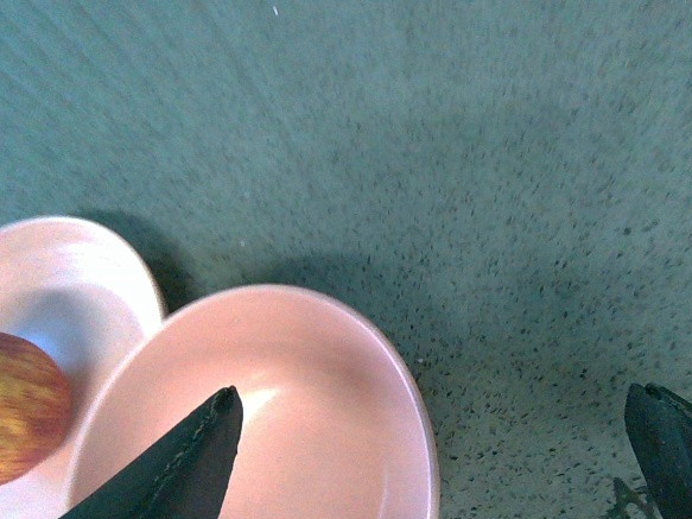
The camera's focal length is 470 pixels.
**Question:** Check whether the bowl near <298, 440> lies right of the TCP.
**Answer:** No.

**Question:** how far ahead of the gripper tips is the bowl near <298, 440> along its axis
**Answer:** Roughly 7 centimetres.

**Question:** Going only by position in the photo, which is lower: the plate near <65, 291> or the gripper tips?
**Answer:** In the photo, the gripper tips appear lower than the plate near <65, 291>.

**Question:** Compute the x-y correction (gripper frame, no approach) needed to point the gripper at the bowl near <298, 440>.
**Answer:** The in-plane displacement from the gripper axis to the bowl near <298, 440> amounts to 4 centimetres to the left and 9 centimetres down.

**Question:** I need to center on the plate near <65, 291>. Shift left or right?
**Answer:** Left, judging by the image.

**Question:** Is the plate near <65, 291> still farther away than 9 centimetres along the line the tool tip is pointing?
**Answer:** Yes.

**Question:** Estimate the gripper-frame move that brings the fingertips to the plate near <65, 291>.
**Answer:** It's 19 centimetres to the left, 7 centimetres down and 16 centimetres forward in the gripper's frame.

